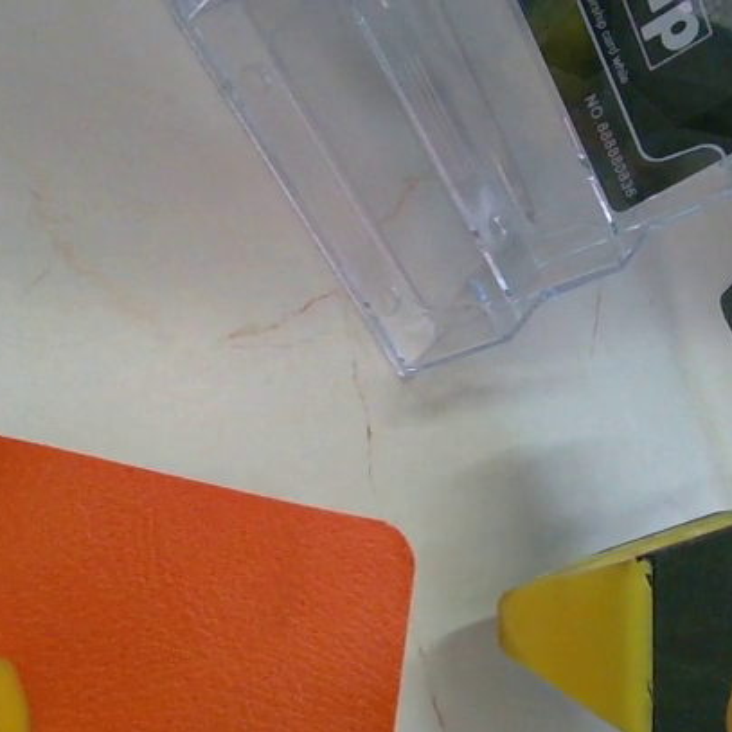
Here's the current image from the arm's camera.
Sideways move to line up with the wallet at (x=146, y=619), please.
left: 3 centimeters

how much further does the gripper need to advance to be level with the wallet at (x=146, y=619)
roughly 1 centimeter

